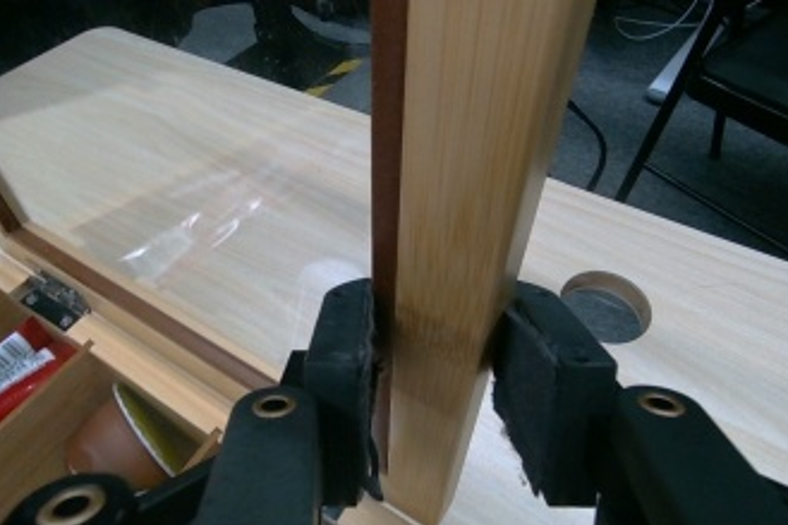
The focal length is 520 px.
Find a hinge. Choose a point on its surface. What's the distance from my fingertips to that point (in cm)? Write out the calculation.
Where the fingertips would meet: at (430, 317), depth ~ 11.2 cm
Hinge: at (53, 300), depth ~ 22.1 cm
Forward = object depth - fingertip depth = 22.1 - 11.2 = 10.9 cm
Right of the fingertips ~ -15.2 cm
Down from the fingertips ~ -0.1 cm
Distance = sqrt(forward**2 + right**2 + down**2) = sqrt(10.9**2 + (-15.2)**2 + (-0.1)**2) = 18.7 cm
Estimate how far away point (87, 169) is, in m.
0.39
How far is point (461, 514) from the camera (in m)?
0.23
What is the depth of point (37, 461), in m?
0.20
